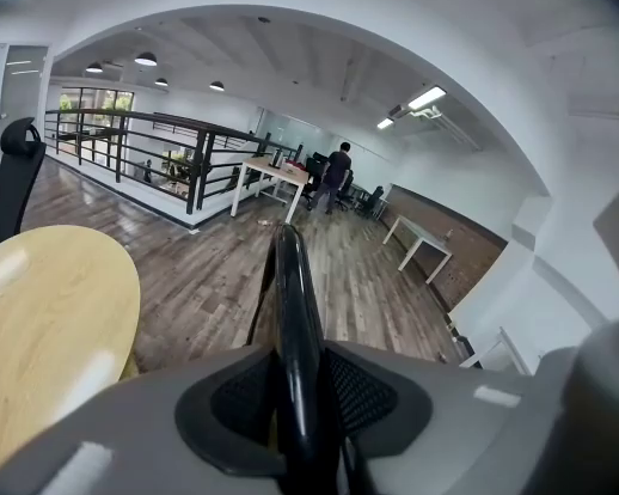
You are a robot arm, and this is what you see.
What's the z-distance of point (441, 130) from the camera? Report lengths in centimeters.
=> ~362.1 cm
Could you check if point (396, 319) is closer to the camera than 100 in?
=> yep
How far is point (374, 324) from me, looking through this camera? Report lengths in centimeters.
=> ~158.9 cm
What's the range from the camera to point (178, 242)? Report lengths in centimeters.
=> ~140.9 cm
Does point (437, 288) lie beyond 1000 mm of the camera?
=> yep
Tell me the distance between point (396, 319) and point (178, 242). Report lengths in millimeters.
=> ~2326 mm
